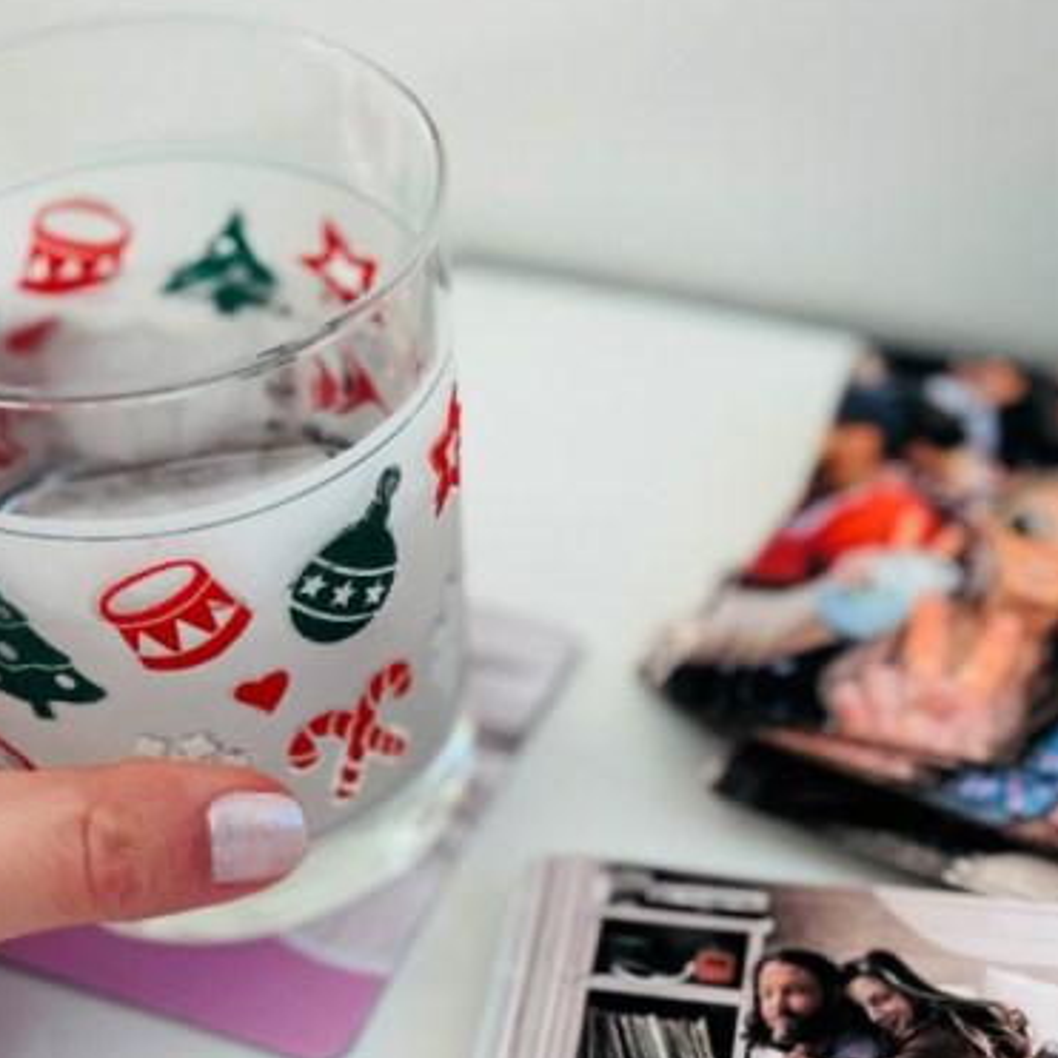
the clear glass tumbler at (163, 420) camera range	358 millimetres.
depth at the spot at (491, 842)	368 millimetres.
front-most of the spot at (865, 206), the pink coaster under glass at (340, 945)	The pink coaster under glass at (340, 945).
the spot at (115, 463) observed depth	358 millimetres.
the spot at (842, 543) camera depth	390 millimetres.
